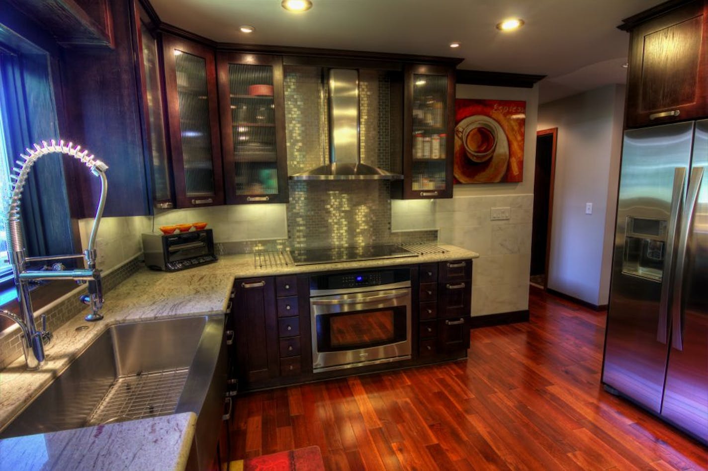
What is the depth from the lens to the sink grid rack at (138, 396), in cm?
134.6
